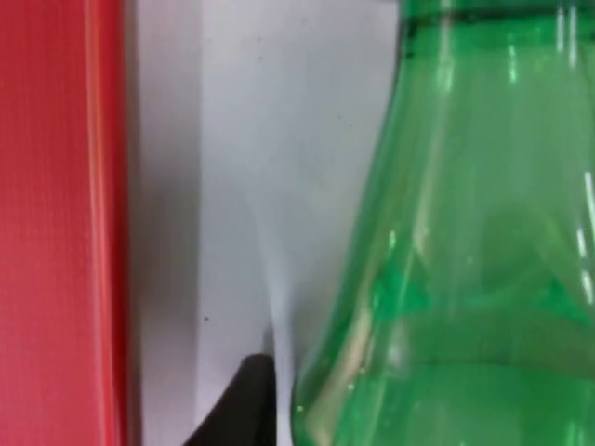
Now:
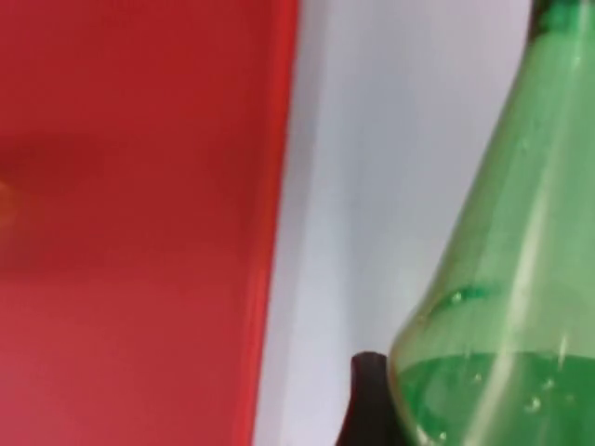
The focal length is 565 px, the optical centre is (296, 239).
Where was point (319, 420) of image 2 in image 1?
out of view
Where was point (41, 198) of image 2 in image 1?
out of view
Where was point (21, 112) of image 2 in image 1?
out of view
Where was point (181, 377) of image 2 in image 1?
out of view
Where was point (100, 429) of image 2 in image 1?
out of view
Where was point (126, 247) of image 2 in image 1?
out of view
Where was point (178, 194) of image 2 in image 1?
out of view
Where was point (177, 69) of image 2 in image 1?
out of view
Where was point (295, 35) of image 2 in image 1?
out of view
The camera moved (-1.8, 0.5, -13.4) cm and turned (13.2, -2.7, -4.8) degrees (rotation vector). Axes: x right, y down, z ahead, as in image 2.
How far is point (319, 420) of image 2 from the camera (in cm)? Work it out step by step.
Same point in image 1: out of view, so can't triangulate
Depth ≈ 25.3 cm
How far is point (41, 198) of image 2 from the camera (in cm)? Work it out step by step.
Same point in image 1: out of view, so can't triangulate
Depth ≈ 25.1 cm
